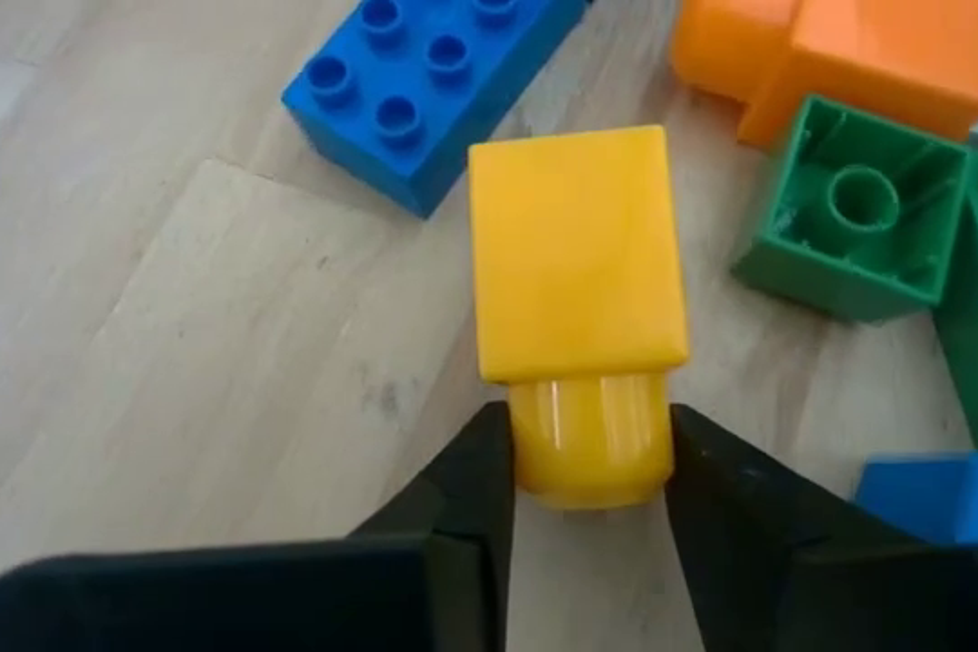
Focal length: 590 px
[request] If you crop this photo a little at a time from the top edge, which of the yellow brick @ (576, 252) or the small blue brick @ (402, 93) gets cut off first?
A) the yellow brick
B) the small blue brick
[reply] B) the small blue brick
[request] In a horizontally flipped copy of this photo, which side would the small blue brick @ (402, 93) be on compared with the yellow brick @ (576, 252), left or right?
A) left
B) right
[reply] B) right
[request] If the box drawn around the small blue brick @ (402, 93) is expanded until it covers the yellow brick @ (576, 252) too, which vertical edge of the box stays where it was, the right or left one?
A) left
B) right
[reply] A) left
